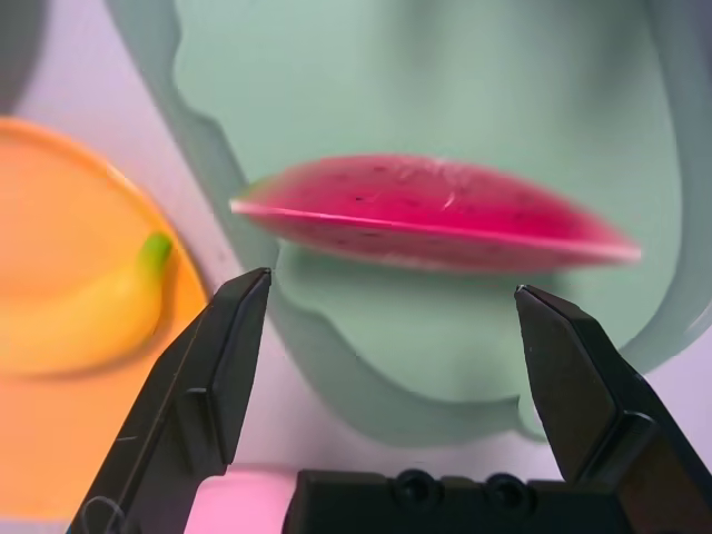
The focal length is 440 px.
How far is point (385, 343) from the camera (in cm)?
21.3
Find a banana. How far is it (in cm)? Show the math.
Pixel: (85, 328)
Opposite edges: (76, 289), (112, 361)
Size in the image = sqrt((112 - 76)**2 + (361 - 289)**2) = 80 px
Physical size ~ 3.6 cm
Distance = focal length * physical size / size in the image = 440 * 3.6 / 80 = 19.8 cm
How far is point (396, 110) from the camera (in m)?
0.189
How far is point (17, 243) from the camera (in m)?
0.207
